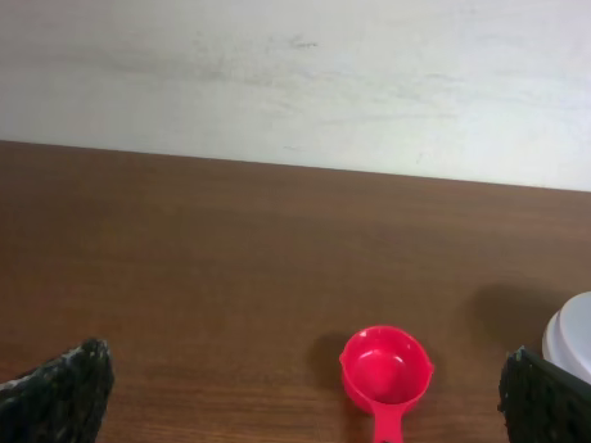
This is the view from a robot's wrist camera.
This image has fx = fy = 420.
Seen from the camera, which is farther off, point x=190, y=139 or point x=233, y=382? point x=190, y=139
Seen from the camera, which is farther off, point x=109, y=269 or point x=324, y=179? point x=324, y=179
For this image, determine the depth of point x=577, y=348. No need to be exact. Don't use digits. two hundred seventy-seven millimetres
Where along the depth axis is point x=271, y=392, counting from the camera? No need to be exact. Don't use digits. two hundred eighty-two millimetres
